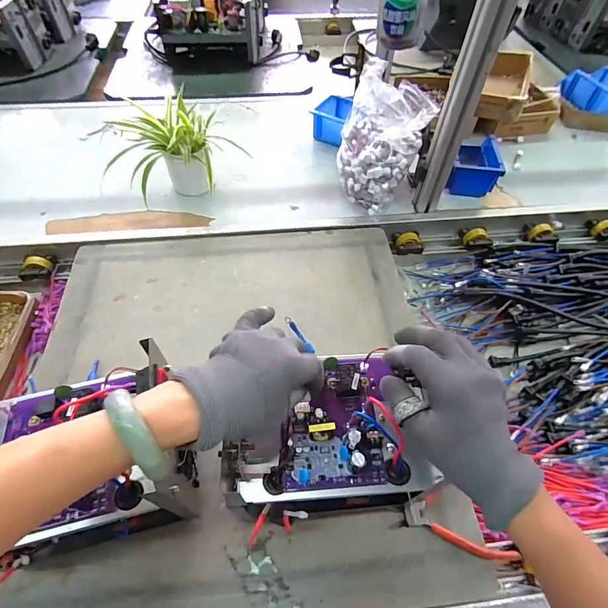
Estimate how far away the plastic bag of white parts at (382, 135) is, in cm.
73.4
